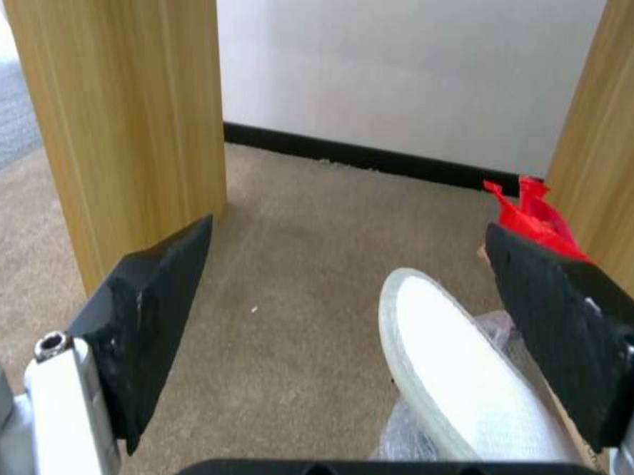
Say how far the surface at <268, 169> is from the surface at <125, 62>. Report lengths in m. Approx. 0.542 m.
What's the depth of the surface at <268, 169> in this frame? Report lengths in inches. Approx. 39.8 in.
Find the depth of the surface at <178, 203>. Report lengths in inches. Approx. 26.2 in.
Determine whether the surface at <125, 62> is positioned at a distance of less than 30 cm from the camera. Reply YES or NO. NO.
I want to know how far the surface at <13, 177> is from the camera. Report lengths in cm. Approx. 91.5 cm.
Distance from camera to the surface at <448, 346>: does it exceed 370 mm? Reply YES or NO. NO.
